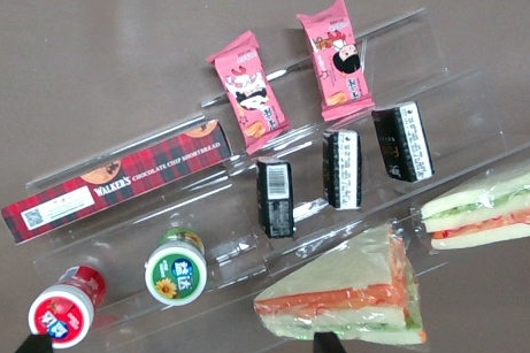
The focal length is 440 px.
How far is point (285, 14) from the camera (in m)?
0.537
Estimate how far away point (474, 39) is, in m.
0.544
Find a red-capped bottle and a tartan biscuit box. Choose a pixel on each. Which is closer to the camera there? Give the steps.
Red-capped bottle: pixel (63, 312), depth ≈ 39.3 cm
Tartan biscuit box: pixel (118, 184), depth ≈ 44.1 cm
Comparison: 39.3 < 44.1
Closer to the camera: red-capped bottle
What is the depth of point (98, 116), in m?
0.544
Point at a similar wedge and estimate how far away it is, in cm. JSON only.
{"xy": [345, 299], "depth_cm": 34.4}
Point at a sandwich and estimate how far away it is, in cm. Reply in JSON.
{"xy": [507, 210], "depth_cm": 36.0}
